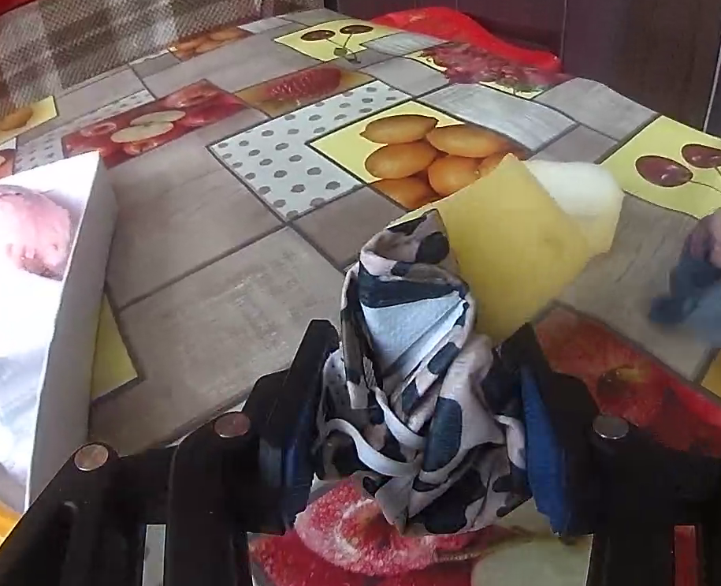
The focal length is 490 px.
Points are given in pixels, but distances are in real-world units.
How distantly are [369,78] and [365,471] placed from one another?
0.364m

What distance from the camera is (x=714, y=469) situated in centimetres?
6.4

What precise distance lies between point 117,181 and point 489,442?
1.017 ft

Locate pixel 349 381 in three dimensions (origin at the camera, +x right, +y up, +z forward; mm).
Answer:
(-2, -18, 95)

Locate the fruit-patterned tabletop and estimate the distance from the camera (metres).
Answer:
[235,257], 0.241 metres

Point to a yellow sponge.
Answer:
(511, 249)

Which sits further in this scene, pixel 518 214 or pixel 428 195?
pixel 428 195

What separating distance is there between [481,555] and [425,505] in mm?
51

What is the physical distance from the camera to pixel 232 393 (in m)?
0.182

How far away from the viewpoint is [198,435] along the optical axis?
0.262 ft

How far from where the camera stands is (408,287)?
0.093m

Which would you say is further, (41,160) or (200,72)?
(200,72)

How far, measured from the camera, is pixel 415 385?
0.093 meters

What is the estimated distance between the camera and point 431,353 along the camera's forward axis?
0.093 metres

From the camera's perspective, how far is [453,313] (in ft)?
0.304

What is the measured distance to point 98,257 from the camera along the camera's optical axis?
8.96 inches

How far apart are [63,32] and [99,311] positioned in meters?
0.556

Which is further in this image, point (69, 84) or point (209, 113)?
point (69, 84)

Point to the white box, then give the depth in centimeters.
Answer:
(71, 289), 17.9 centimeters

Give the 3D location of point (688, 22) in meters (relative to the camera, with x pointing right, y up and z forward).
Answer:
(0.318, 0.256, 0.337)
